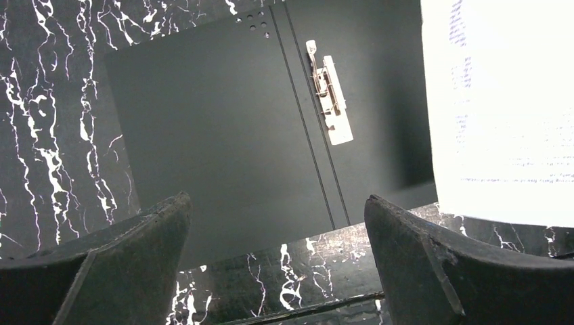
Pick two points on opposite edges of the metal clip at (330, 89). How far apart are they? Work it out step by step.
True span ≈ 3.1 cm
Edges: (317, 94), (340, 87)
Span in the image = √((340 - 317)² + (94 - 87)²) = 24 px
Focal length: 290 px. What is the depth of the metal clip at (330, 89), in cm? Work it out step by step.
Depth = focal length × true span / span in the image = 290 × 3.1 / 24 = 37.5 cm
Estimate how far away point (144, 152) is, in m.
0.383
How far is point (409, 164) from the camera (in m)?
0.367
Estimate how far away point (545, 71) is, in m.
0.201
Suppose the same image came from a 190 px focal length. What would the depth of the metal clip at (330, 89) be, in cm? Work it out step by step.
Depth = focal length × true span / span in the image = 190 × 3.1 / 24 = 24.5 cm
